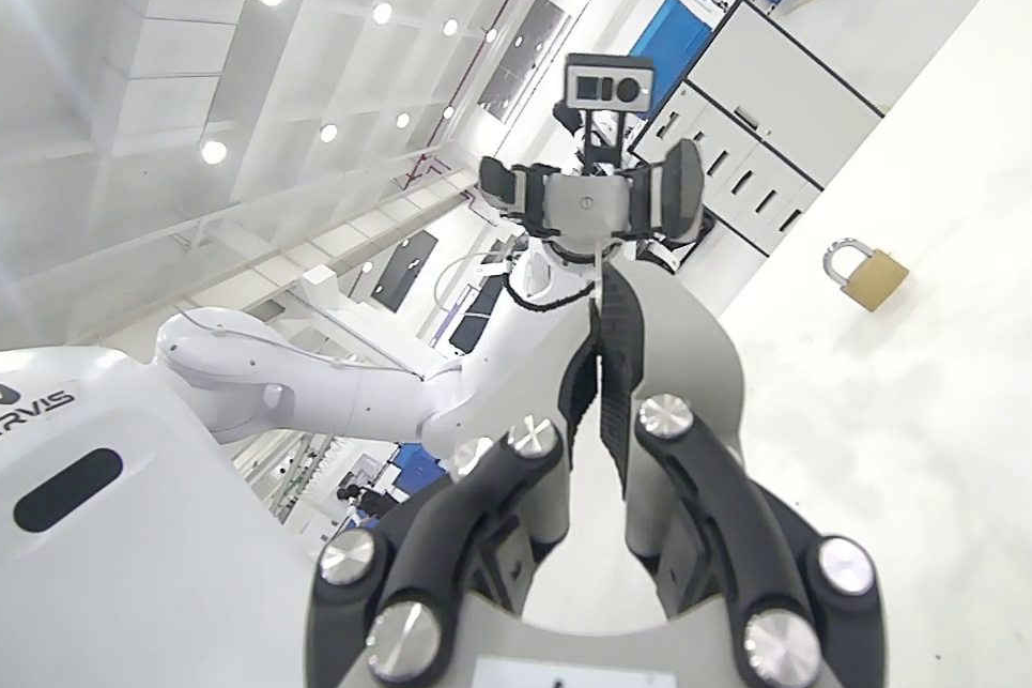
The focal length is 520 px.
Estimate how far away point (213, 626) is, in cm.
32.1
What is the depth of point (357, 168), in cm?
537.1
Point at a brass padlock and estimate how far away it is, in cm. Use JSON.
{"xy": [879, 273], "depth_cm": 40.2}
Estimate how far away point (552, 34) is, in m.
5.74
